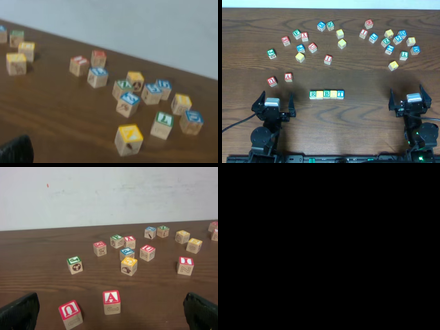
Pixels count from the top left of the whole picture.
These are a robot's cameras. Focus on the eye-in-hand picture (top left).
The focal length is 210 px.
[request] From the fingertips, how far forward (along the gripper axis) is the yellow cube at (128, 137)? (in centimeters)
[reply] It's 16.3 centimeters.
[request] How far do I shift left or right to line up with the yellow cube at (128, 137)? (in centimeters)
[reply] About 1.2 centimeters to the left, I think.
